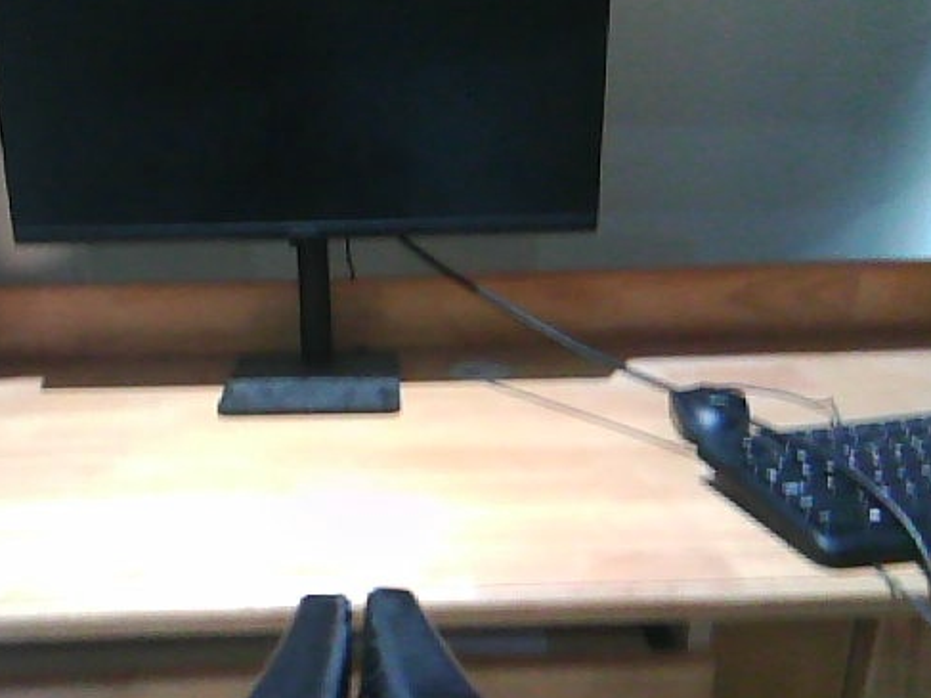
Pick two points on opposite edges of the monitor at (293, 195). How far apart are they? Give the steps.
Actual size ≈ 53.0 cm
Opposite edges: (8, 195), (599, 195)
Size in the image = 599 - 8 = 591 px
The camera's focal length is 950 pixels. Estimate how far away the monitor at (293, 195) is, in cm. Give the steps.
Distance = focal length · actual size / size in the image = 950 · 53.0 / 591 = 85.2 cm
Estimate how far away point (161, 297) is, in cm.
103.1
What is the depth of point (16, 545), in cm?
64.6
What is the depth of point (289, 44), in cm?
80.9
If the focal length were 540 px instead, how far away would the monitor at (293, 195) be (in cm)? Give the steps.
Distance = focal length · actual size / size in the image = 540 · 53.0 / 591 = 48.4 cm
